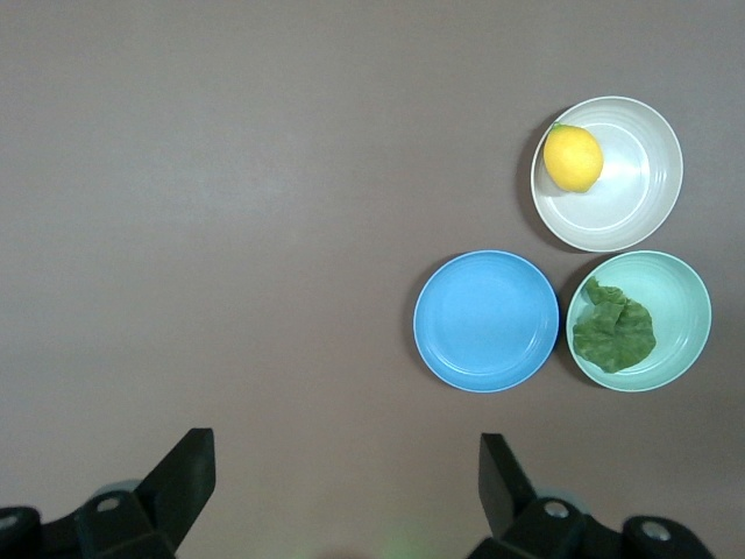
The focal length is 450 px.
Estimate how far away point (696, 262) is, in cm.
62.4
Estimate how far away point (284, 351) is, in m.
0.644
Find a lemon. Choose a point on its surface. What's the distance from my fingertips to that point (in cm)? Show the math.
Where the fingertips would meet: pixel (347, 455), depth ≈ 16.4 cm
Lemon: pixel (573, 154), depth ≈ 53.7 cm
Forward = object depth − fingertip depth = 53.7 − 16.4 = 37.3 cm
Right of the fingertips ≈ 24.6 cm
Down from the fingertips ≈ -21.8 cm
Total distance = √(forward² + right² + down²) = √(37.3² + 24.6² + (-21.8)²) = 49.7 cm
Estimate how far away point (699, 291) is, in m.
0.609
